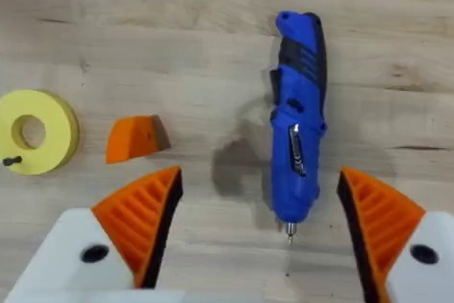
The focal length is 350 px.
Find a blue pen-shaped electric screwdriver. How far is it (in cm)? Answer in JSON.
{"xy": [297, 121], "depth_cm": 32.9}
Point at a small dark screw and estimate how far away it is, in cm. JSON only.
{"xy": [11, 161], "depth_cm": 35.3}
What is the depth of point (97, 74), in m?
0.370
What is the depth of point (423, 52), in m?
0.361
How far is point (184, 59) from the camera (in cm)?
36.7
